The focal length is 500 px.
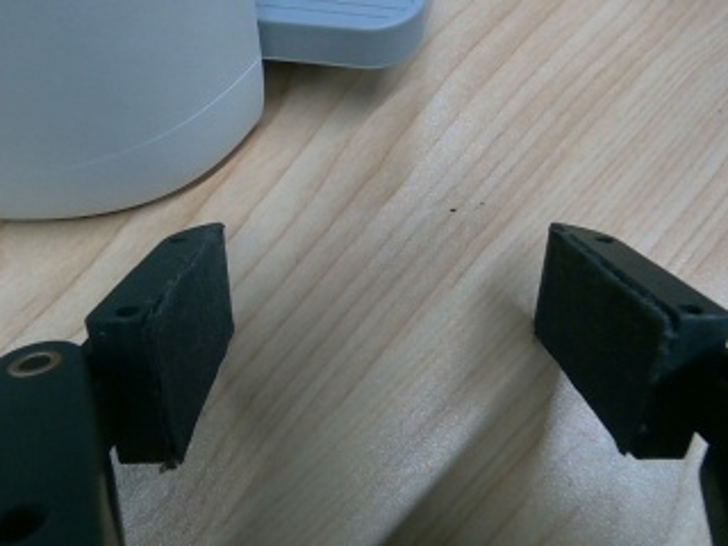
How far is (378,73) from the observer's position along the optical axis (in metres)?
0.138

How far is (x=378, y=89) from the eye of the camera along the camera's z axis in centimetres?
13.6

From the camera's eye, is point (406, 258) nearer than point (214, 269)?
No

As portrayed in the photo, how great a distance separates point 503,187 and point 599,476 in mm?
67

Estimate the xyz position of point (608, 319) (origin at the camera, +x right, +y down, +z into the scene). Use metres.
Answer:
(0.038, 0.007, 0.077)

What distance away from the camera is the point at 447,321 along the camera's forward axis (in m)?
0.107

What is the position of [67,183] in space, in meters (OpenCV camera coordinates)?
(-0.061, -0.018, 0.099)

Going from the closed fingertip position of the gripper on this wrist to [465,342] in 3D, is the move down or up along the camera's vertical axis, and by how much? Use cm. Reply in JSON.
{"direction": "down", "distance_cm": 1.9}

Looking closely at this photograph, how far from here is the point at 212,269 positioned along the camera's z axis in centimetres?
8.6

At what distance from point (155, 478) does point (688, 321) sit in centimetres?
9.2

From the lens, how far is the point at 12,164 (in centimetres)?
9.3

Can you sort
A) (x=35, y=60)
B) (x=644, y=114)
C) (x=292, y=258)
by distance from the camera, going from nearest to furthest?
(x=35, y=60) < (x=292, y=258) < (x=644, y=114)

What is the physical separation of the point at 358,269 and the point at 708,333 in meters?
0.066

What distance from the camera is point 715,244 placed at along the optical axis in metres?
0.118

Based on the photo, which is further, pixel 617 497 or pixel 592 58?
pixel 592 58

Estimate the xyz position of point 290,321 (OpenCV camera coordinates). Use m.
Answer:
(-0.016, 0.011, 0.106)

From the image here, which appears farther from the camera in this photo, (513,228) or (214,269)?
(513,228)

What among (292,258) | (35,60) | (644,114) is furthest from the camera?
(644,114)

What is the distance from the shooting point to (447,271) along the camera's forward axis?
0.368 feet

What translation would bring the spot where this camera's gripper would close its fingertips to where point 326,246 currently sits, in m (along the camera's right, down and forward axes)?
(-0.011, -0.001, 0.006)

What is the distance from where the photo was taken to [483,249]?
0.378 ft

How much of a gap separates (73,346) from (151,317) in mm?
12

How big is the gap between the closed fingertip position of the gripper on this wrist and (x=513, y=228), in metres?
0.035

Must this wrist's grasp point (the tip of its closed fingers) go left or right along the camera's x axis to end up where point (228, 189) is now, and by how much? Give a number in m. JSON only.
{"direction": "left", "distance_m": 0.035}

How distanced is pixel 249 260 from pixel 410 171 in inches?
1.79

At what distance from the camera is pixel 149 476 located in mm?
91
